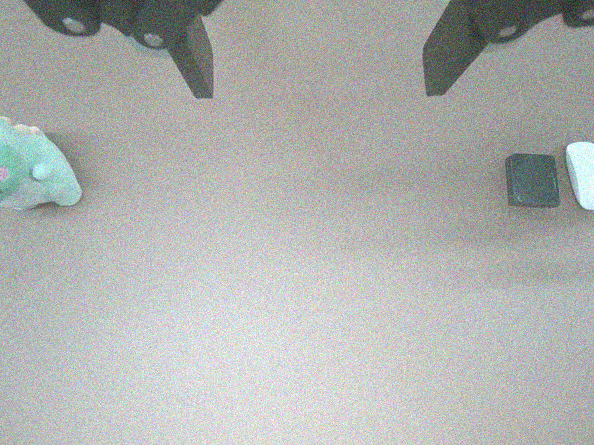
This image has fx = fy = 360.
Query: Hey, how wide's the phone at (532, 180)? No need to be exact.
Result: 8 centimeters
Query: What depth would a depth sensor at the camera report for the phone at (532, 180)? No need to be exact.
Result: 56 centimeters
